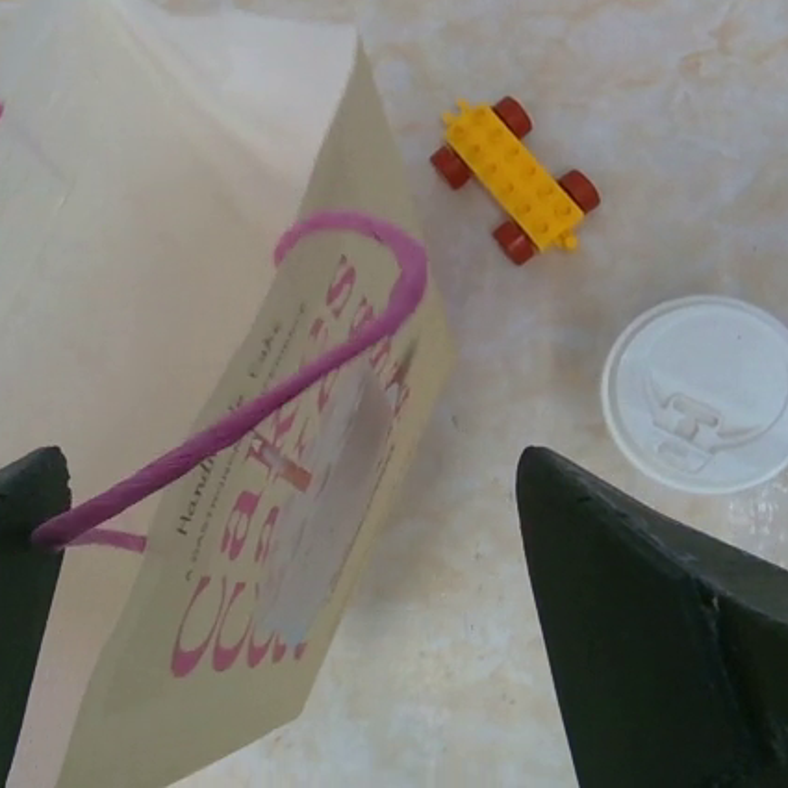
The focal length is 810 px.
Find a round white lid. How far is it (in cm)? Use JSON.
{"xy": [709, 375], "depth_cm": 35.1}
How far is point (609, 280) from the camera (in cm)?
48.2
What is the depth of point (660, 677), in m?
0.089
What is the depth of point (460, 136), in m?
0.492
